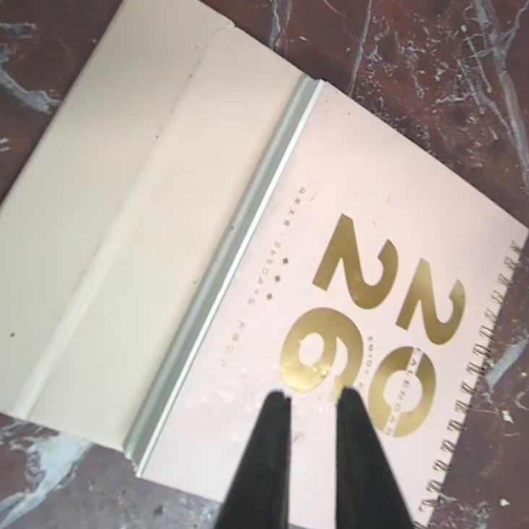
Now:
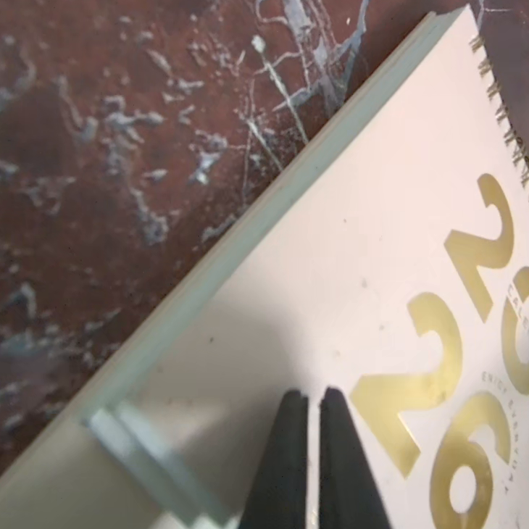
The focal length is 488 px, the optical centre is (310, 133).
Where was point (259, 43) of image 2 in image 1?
[464, 27]
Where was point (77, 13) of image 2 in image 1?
[402, 10]
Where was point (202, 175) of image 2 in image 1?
[438, 76]
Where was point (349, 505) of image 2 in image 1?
on the gripper
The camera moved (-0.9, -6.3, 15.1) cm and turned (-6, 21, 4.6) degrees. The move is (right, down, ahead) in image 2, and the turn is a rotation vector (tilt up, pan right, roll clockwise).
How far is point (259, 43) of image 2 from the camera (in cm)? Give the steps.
In image 1: (464, 27)
Lens distortion: small, but non-square pixels can throw off triangulation
Estimated depth ~ 11.0 cm
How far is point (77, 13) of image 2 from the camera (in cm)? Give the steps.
In image 1: (402, 10)
Lens distortion: small, but non-square pixels can throw off triangulation
Estimated depth ~ 8.3 cm
